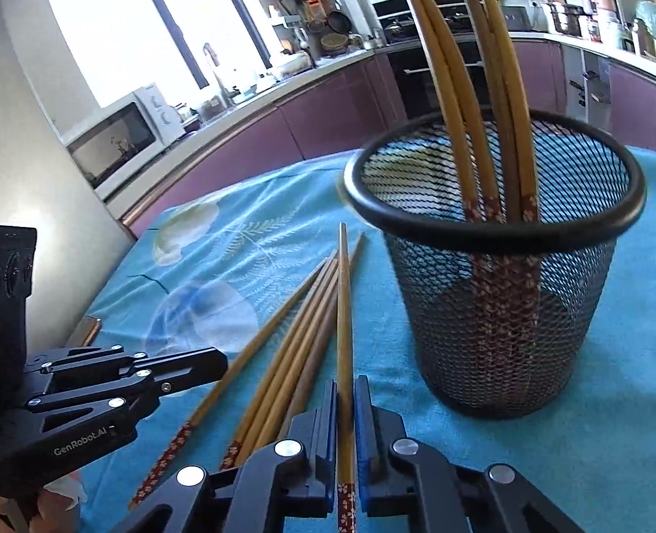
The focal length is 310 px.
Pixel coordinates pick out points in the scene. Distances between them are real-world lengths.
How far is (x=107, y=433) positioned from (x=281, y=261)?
0.605 feet

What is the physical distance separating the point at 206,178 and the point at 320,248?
26.97 inches

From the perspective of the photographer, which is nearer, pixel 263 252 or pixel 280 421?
pixel 280 421

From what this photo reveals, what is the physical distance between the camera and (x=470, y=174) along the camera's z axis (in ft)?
0.332

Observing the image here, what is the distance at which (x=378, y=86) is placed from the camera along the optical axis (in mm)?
2016

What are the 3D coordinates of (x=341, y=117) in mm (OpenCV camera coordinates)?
(65, -792, 1516)

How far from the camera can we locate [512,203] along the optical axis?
9.5cm

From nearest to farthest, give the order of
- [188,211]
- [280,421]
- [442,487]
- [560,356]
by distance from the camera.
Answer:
[442,487], [560,356], [280,421], [188,211]

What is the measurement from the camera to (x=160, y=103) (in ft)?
2.721

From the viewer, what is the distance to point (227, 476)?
67 millimetres

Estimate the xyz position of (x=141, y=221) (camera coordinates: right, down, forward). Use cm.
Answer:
(-42.8, -11.8, 62.6)

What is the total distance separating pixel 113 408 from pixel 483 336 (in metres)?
0.134

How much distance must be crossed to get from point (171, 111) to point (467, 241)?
1.136 m

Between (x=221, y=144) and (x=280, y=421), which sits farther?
(x=221, y=144)

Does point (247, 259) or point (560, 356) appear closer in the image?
point (560, 356)

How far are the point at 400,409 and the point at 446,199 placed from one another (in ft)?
0.302

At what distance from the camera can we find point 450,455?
0.333 feet

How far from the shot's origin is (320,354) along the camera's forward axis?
165 millimetres

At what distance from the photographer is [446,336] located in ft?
0.291

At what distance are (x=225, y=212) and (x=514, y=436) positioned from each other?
1.199ft

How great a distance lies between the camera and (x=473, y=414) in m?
0.110

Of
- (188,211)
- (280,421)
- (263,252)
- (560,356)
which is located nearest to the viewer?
(560,356)

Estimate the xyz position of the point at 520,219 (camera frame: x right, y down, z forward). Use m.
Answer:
(0.067, -0.019, 0.094)
